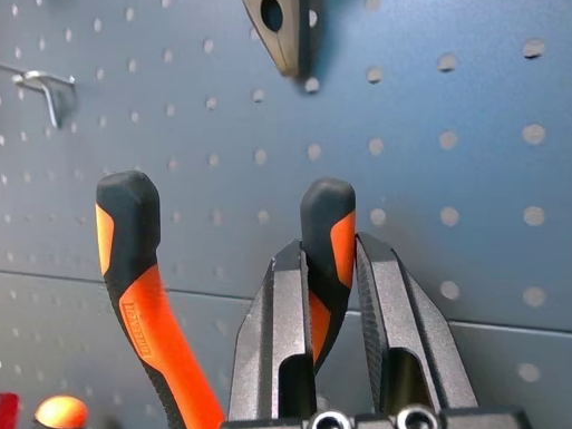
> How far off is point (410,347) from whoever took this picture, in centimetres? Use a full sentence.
Along the camera's viewing axis, point (410,347) is 8.6 centimetres out.
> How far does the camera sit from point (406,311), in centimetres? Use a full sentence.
Point (406,311) appears at a camera distance of 9.5 centimetres.
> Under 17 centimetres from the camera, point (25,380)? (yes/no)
no
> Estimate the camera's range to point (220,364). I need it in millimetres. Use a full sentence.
Seen from the camera, point (220,364) lies at a depth of 218 millimetres.
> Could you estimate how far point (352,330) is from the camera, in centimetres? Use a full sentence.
The range from the camera to point (352,330) is 17.6 centimetres.
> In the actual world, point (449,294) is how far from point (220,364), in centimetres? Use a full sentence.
A straight line from point (449,294) to point (220,364) would be 12.0 centimetres long.
